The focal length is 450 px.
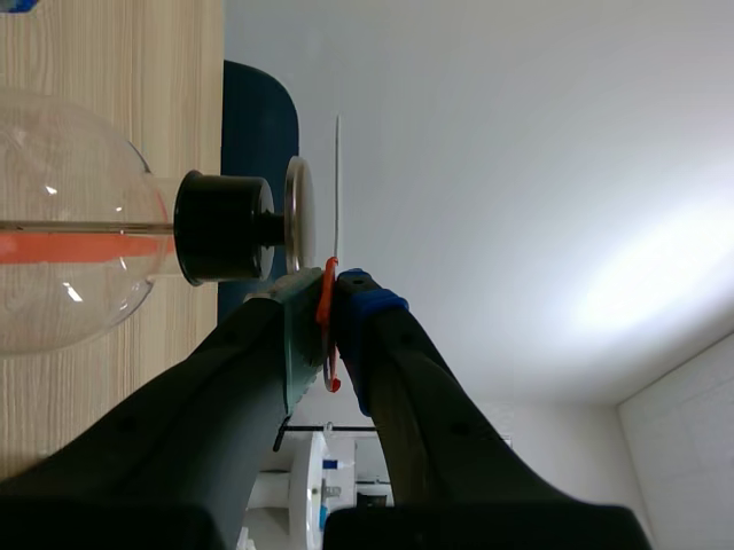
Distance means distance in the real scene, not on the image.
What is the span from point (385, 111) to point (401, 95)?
0.057 m

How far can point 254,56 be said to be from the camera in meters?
0.983

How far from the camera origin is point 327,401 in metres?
2.561

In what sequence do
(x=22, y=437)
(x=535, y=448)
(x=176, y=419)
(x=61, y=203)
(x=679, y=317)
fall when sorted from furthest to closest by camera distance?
(x=535, y=448), (x=679, y=317), (x=22, y=437), (x=61, y=203), (x=176, y=419)

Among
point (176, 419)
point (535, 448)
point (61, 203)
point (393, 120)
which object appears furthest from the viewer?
point (535, 448)

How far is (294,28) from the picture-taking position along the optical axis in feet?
3.051

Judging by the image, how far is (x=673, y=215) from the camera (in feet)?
4.404

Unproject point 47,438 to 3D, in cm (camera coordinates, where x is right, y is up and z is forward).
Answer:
(-19.5, -9.9, 26.4)

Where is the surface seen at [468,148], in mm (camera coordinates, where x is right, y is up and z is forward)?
(246, 323, 1168)

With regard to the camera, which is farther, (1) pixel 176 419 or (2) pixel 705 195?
(2) pixel 705 195

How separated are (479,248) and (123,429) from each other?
1.484 m

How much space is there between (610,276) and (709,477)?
3.814ft

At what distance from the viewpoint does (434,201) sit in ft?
4.341

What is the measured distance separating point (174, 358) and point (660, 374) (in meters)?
2.470

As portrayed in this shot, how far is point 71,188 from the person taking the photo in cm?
13.8

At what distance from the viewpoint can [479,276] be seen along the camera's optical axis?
1618 mm

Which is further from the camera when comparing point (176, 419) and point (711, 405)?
point (711, 405)

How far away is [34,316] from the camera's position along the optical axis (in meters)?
0.143

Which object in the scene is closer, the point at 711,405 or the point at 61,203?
the point at 61,203

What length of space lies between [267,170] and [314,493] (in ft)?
6.661

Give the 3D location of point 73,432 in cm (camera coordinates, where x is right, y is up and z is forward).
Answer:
(-19.6, -10.5, 28.9)

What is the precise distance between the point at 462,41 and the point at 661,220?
870 mm

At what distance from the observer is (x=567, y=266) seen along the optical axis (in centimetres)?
155.3
